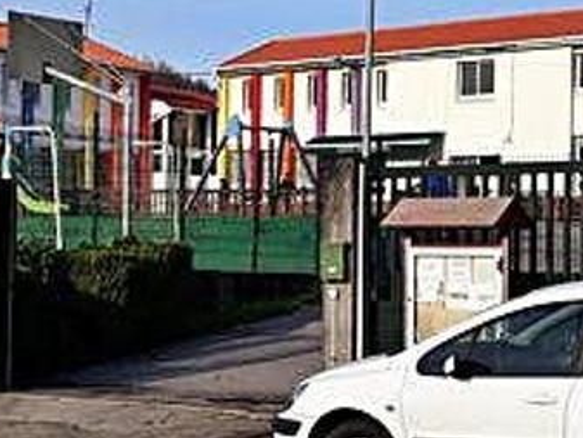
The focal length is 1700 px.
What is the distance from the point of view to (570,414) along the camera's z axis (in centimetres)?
980

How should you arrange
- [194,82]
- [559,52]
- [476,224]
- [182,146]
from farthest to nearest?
1. [194,82]
2. [559,52]
3. [182,146]
4. [476,224]

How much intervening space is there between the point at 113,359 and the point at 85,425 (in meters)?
4.23

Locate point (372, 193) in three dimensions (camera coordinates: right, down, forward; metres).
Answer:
(0.71, -0.23, 14.96)

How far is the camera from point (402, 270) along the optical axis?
14.7m

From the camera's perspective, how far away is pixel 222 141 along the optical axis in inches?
1051

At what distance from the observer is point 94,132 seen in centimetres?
2666

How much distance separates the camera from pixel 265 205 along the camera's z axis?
23.1m

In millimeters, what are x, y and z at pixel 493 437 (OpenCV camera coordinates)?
(1189, 1284, 10089)

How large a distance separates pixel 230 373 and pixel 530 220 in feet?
16.1

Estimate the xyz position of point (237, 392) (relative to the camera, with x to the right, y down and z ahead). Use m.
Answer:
(-0.52, 1.69, 16.54)

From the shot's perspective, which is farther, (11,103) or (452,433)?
(11,103)

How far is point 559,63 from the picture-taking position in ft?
170

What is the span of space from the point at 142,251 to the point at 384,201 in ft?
18.1

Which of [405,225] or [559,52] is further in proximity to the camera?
[559,52]

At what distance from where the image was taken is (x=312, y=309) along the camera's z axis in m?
22.3

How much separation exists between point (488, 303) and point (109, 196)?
11.8 metres

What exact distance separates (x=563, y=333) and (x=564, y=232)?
155 inches

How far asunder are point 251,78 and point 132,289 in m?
39.3

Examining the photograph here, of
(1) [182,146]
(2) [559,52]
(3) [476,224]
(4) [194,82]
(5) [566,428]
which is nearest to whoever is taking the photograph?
(5) [566,428]

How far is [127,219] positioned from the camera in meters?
23.4

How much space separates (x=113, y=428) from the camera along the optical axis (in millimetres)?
14629

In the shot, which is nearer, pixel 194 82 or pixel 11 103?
pixel 11 103
